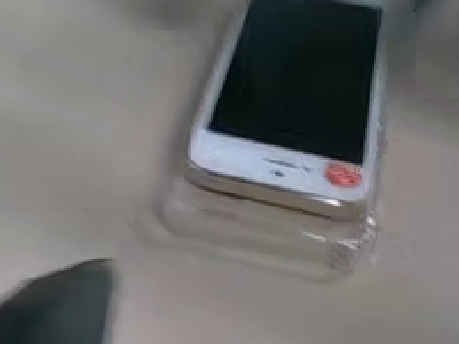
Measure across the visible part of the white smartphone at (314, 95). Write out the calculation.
True size: about 5.7 cm
Edge pixels: (213, 72), (381, 111)
Apparent size = sqrt((381 - 213)^2 + (111 - 72)^2) = 172 px
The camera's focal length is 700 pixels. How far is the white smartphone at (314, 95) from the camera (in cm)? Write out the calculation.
Distance from the camera = focal length * true size / apparent size = 700 * 5.7 / 172 = 23.2 cm
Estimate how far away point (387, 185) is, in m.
0.218
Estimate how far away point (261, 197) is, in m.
0.204
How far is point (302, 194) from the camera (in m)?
0.207
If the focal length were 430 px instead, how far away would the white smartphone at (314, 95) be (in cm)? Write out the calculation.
Distance from the camera = focal length * true size / apparent size = 430 * 5.7 / 172 = 14.2 cm
